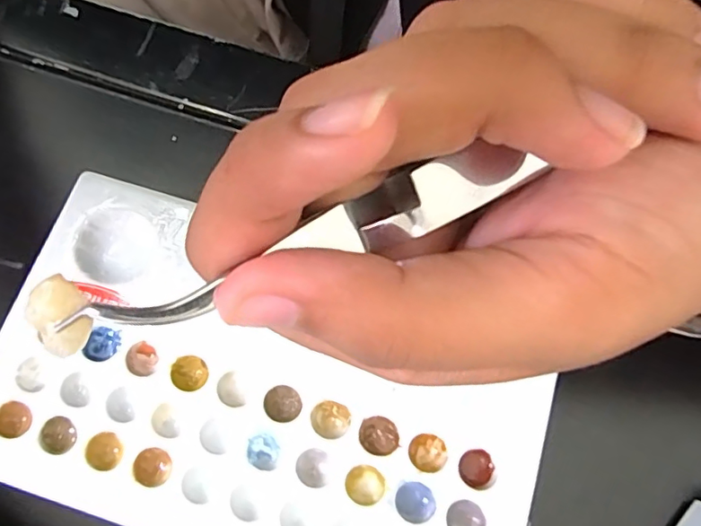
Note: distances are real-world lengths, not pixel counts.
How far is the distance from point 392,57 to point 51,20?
17.5 cm

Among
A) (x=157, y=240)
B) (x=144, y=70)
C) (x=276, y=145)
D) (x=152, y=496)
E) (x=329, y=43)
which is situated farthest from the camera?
(x=329, y=43)

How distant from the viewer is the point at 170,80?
0.190 meters

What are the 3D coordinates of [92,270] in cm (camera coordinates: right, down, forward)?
(-7.7, 0.2, 15.4)

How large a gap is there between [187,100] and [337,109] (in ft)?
0.451

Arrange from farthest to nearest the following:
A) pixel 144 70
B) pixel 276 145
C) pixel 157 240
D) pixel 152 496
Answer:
1. pixel 144 70
2. pixel 157 240
3. pixel 152 496
4. pixel 276 145

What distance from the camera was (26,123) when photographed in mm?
252

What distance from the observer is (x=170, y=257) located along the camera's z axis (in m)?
0.157

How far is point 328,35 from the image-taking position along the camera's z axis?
332 mm

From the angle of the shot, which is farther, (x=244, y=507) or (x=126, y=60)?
(x=126, y=60)

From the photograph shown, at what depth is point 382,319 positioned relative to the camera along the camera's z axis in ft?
0.247

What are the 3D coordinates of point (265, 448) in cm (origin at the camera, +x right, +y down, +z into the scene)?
(-2.3, 5.0, 13.9)

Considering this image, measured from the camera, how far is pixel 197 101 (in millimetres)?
188

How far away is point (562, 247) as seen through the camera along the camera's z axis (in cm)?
8.2

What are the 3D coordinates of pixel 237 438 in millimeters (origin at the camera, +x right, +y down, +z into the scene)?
(-30, 47, 138)

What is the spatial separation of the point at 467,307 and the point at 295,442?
0.268 ft

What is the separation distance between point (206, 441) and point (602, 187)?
0.109 meters

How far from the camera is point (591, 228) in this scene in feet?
0.269

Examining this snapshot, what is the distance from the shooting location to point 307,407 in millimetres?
144

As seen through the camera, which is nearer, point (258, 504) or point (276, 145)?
point (276, 145)

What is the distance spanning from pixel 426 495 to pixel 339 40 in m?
0.273

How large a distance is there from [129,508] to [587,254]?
4.78 inches
